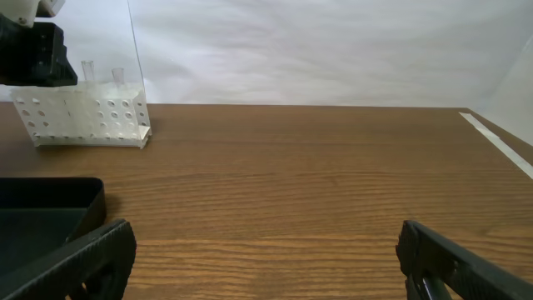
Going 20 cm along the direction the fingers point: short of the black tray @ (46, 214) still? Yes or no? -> No.
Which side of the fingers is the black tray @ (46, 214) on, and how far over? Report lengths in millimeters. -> My estimate is 269 mm left.
